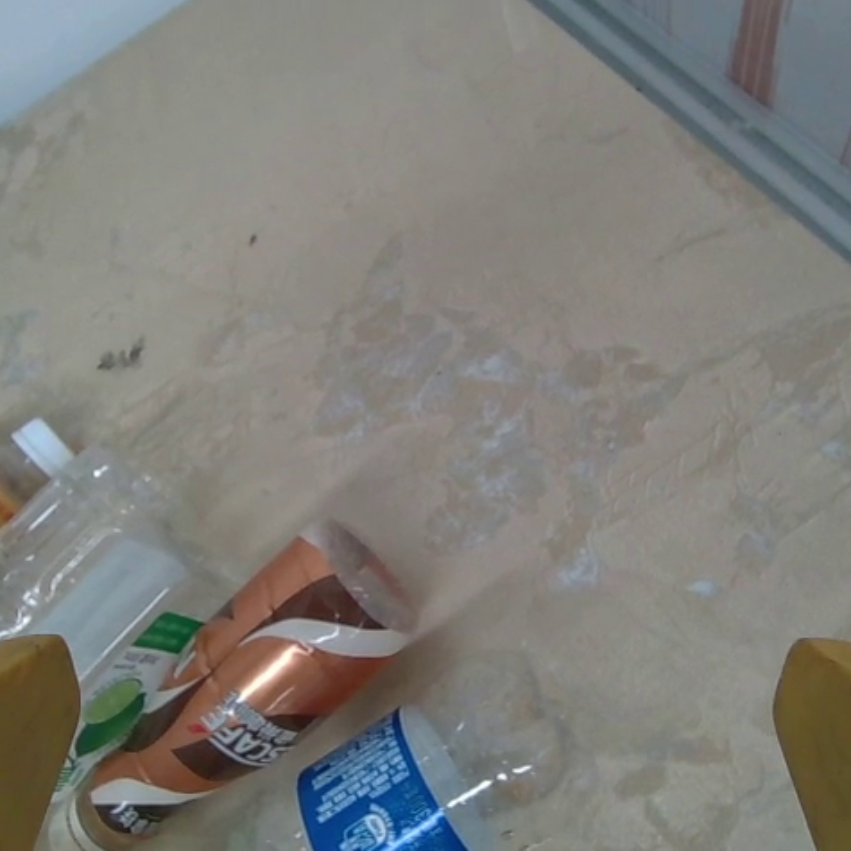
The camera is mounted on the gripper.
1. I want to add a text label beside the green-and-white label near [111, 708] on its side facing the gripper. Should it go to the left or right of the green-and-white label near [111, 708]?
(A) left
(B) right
B
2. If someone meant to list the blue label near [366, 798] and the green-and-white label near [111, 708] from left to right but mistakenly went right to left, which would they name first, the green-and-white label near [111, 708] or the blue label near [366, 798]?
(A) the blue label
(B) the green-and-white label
A
